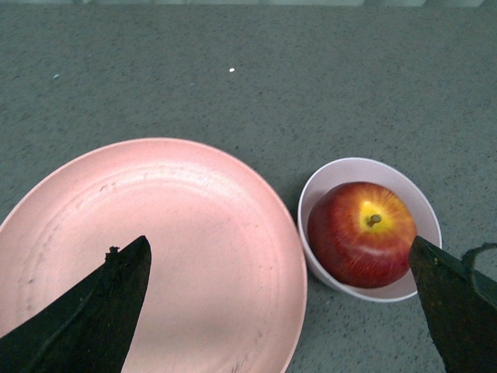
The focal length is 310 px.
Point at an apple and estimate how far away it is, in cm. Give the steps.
Location: (361, 227)
Opposite edges: (349, 284), (372, 183)
Size in pixels = √((372 − 349)² + (284 − 183)²) = 104 px
True size ≈ 7.7 cm
Distance = focal length × true size / size in pixels = 310 × 7.7 / 104 = 23.0 cm
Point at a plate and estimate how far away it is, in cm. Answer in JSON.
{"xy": [223, 310], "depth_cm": 23.6}
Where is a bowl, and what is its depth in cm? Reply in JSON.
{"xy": [345, 170], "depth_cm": 27.3}
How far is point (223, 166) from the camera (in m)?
0.272
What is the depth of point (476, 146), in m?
0.371
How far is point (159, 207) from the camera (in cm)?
26.6
